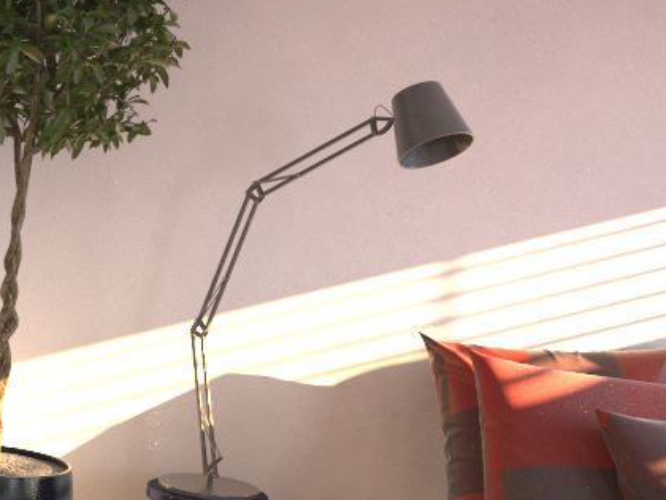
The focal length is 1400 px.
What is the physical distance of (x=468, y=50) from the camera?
405cm

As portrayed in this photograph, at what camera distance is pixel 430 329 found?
13.3ft

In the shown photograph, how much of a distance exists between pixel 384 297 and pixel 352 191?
1.04 feet

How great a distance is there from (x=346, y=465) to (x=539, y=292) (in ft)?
2.45

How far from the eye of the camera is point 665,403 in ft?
11.8

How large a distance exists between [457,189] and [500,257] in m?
0.23

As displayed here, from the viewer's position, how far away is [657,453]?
10.8 ft

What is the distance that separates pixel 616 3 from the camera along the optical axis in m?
4.06

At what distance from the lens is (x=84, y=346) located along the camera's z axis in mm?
4040

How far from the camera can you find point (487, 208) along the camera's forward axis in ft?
13.3

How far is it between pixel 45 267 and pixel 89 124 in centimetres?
81

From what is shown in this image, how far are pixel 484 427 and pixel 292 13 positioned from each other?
4.33ft

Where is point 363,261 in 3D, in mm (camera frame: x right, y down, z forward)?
(88, 34, 4058)

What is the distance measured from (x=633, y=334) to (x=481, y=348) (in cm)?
51

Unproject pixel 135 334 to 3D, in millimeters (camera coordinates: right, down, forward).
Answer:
(-571, 243, 4043)

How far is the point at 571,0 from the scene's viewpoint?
405 centimetres

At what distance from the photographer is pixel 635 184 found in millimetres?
4071

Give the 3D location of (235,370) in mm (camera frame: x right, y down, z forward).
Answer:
(-283, 349, 4053)
